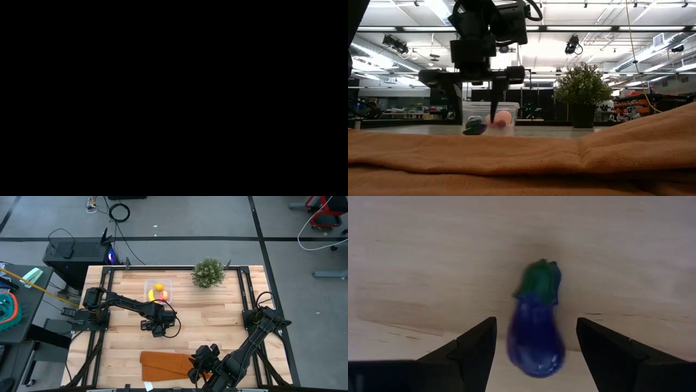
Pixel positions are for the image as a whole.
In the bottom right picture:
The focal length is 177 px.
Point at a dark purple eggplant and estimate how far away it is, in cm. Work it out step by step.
Pixel: (535, 340)
Endpoints: (531, 264), (537, 377)
Size in the image = √((537 - 531)² + (377 - 264)²) = 113 px
Physical size ≈ 6.9 cm
Depth = focal length × physical size / size in the image = 177 × 6.9 / 113 = 10.8 cm
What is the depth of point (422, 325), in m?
0.135
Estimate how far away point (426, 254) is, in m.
0.123
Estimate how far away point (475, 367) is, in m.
0.071
